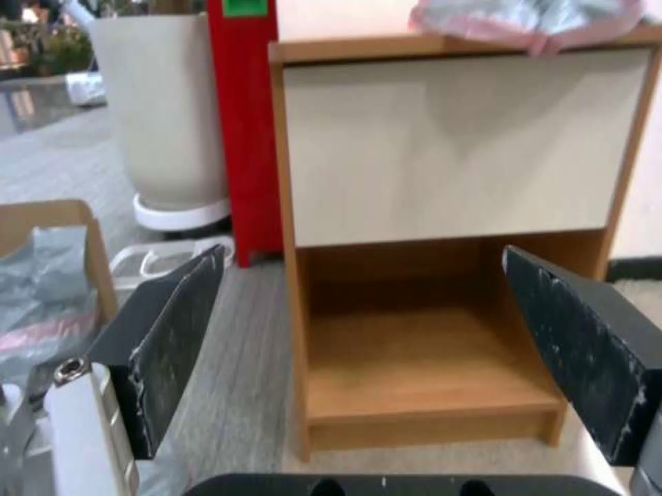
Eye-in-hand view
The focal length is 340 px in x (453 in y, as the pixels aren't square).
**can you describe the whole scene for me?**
a small wooden cabinet with a pale front panel and an open lower shelf stands in the middle, with a silvery and pink plastic bag on top. to its left are a tall red object and a big off-white pot on a grey floor, plus a brown box with a grey plastic bag. two dark gripper fingers reach in from the sides.

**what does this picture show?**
a gripper's view of a small wooden cabinet with an open shelf, next to a red object and a large off-white pot.

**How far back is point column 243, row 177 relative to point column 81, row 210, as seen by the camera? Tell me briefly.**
I'd say 6.6 in.

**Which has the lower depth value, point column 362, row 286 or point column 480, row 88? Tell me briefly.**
Point column 480, row 88 is nearer the lens.

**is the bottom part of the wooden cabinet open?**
yes, it's open

